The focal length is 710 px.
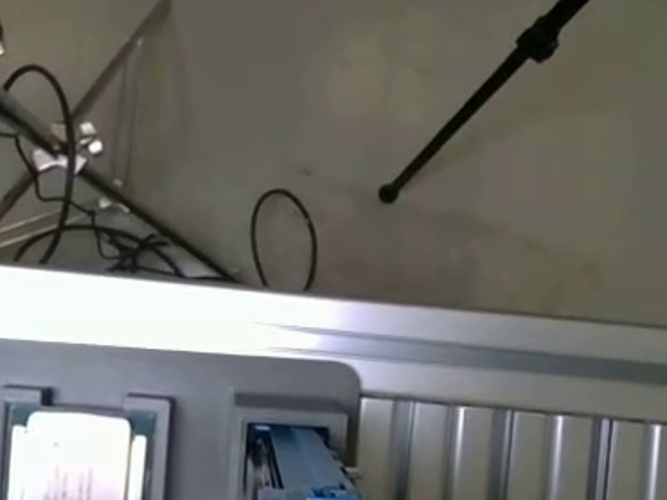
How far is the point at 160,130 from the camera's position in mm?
1108

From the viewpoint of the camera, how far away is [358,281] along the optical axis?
112.4 cm

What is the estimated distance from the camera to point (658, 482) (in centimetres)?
29.0

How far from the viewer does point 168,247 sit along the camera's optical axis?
3.443ft

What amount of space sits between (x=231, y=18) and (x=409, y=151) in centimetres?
35.4

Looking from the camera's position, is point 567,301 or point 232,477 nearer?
point 232,477

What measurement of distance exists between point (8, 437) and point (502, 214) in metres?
1.002

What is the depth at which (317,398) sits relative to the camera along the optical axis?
0.265 metres

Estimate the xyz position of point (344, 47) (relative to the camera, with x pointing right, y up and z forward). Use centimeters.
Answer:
(1.5, 32.2, 116.1)

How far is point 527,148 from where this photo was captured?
1.178 metres

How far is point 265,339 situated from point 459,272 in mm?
898

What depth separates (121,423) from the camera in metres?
0.245

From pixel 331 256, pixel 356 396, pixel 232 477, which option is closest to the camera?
pixel 232 477

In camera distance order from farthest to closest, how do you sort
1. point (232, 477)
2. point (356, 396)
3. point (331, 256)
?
1. point (331, 256)
2. point (356, 396)
3. point (232, 477)

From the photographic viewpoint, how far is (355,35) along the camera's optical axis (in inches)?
45.90

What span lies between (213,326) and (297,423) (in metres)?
0.061

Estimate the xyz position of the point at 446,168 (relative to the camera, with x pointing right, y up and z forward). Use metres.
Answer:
(0.177, 0.128, 1.159)

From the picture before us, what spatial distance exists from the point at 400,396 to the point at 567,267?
95.0 cm

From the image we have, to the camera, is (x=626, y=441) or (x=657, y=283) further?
(x=657, y=283)

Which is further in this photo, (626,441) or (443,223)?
(443,223)

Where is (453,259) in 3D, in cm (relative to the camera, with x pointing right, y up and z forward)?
(18.8, -1.7, 114.5)

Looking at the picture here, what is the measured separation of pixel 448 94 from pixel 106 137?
0.548 m

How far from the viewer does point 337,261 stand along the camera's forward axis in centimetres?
112.3
